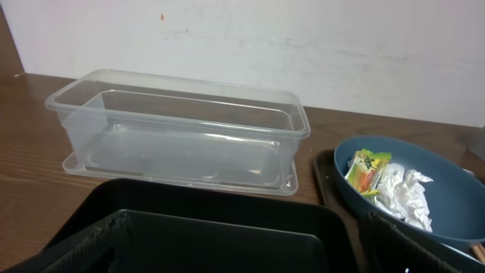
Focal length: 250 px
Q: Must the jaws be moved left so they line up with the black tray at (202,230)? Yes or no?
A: Yes.
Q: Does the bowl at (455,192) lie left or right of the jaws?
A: right
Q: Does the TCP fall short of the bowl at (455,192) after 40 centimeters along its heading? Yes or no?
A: No.
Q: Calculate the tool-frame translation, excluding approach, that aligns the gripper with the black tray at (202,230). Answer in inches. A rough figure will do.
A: left 2 / down 6
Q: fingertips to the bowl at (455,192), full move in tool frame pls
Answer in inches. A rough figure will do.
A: right 12 / down 6 / forward 8
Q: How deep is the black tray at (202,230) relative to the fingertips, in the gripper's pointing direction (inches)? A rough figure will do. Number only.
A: 5
